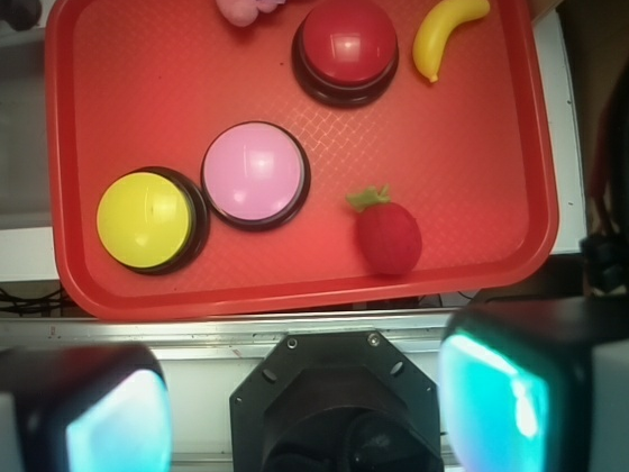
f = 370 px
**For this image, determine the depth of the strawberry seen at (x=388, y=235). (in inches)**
10.7 in

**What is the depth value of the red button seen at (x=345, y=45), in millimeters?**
270 mm

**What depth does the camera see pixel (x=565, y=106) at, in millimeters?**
316 mm

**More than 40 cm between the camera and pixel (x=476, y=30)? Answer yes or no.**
No

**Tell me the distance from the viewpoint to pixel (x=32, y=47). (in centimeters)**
30.0 cm

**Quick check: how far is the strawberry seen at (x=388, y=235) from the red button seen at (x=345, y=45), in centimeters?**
14.4 cm

